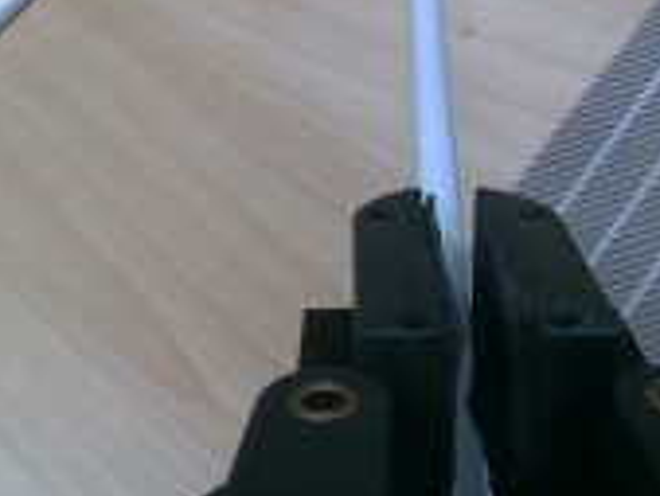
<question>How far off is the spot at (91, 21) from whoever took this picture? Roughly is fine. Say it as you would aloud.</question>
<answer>Twenty-four centimetres.</answer>
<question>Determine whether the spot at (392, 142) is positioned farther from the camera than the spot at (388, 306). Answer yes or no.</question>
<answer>Yes.</answer>
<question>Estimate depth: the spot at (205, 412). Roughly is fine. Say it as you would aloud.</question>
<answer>Twenty centimetres.</answer>
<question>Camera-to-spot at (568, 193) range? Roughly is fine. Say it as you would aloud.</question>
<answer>Twenty centimetres.</answer>
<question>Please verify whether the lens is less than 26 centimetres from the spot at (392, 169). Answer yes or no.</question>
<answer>Yes.</answer>
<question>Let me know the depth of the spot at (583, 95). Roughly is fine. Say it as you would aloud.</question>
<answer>Twenty-one centimetres.</answer>
